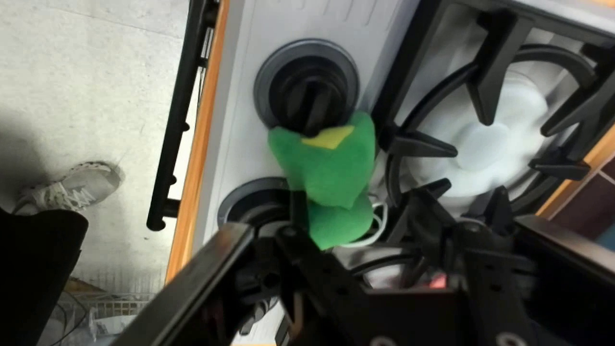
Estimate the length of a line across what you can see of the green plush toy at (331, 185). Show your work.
Real size ~ 5.3 cm
Endpoints: (320, 132), (343, 244)
Size in the image = sqrt((343 - 320)**2 + (244 - 132)**2) = 114 px
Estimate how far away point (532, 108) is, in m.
0.178
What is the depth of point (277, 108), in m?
0.153
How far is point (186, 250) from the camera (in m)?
0.220
